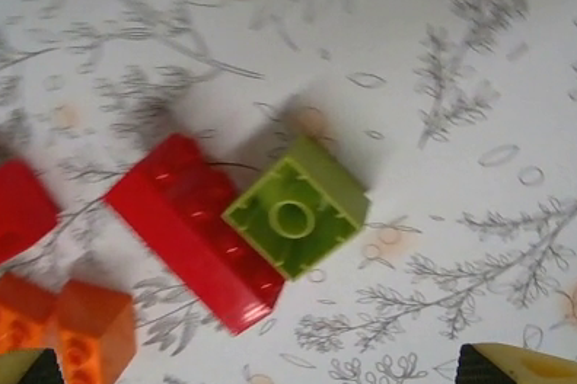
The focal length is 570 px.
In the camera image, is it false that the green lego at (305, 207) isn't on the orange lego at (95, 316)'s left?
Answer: No
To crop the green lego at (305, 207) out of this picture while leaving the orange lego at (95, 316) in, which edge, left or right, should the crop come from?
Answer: Right
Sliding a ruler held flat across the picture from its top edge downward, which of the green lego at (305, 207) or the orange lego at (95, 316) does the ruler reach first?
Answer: The green lego
